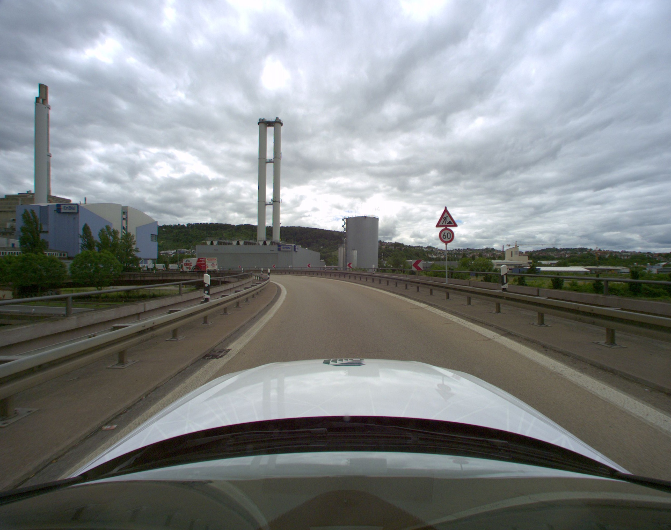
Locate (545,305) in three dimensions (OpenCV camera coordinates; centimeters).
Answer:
(410, 82, 502)

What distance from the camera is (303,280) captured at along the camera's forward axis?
82.8 feet

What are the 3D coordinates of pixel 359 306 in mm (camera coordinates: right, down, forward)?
(697, 1532, 9171)

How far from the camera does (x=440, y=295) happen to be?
1050 cm

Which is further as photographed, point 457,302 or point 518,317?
point 457,302

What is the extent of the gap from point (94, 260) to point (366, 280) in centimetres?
5303

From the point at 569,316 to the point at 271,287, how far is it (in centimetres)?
1579

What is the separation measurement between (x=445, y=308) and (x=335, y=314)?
11.4 ft

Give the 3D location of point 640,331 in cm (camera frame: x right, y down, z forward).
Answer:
(410, 92, 342)

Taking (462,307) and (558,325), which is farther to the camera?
(462,307)

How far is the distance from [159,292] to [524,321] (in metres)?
91.1

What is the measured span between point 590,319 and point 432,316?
3.27 meters

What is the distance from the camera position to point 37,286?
4564cm

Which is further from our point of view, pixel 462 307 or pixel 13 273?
pixel 13 273

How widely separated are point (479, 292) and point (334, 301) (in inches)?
219

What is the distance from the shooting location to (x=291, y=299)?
11.7 m

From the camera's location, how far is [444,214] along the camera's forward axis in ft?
31.7

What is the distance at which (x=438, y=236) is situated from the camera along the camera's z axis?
9.68 metres

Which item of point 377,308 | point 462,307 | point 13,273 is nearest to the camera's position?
point 462,307

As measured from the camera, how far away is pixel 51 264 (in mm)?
45763

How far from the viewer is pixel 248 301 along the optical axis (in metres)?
10.5

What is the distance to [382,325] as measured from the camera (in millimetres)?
6233

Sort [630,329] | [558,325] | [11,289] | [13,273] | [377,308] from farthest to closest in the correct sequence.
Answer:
[11,289], [13,273], [377,308], [558,325], [630,329]
